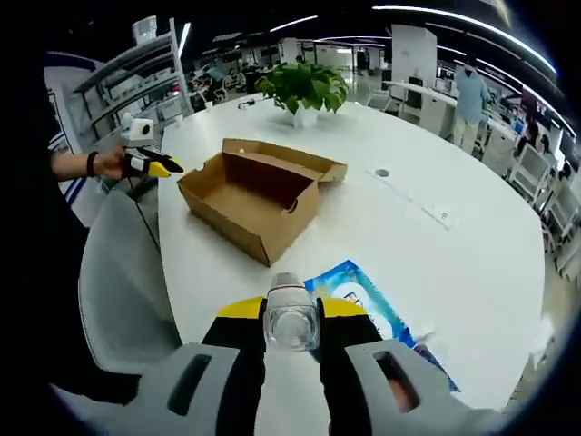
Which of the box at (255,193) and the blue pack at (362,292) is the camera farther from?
box

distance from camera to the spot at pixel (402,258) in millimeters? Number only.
307

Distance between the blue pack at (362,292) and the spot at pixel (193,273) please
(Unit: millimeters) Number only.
300

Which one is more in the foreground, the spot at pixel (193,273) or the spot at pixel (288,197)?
spot at pixel (193,273)

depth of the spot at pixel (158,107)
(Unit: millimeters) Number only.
1609

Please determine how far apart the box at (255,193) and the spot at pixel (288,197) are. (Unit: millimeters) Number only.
99

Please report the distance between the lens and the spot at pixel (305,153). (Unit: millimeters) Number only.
501

